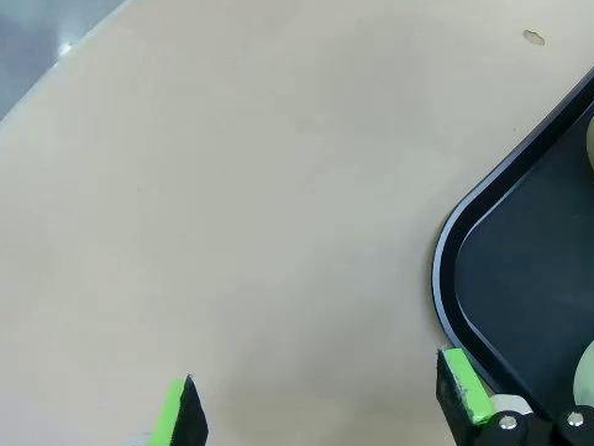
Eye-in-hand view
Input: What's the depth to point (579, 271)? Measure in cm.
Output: 22.3
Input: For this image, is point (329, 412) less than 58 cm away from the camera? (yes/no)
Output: yes
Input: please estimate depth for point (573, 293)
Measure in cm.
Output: 22.2
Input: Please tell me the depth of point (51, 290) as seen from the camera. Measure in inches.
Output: 10.8
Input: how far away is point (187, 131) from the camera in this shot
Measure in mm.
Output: 279
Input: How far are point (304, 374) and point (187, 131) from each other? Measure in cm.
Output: 16.6
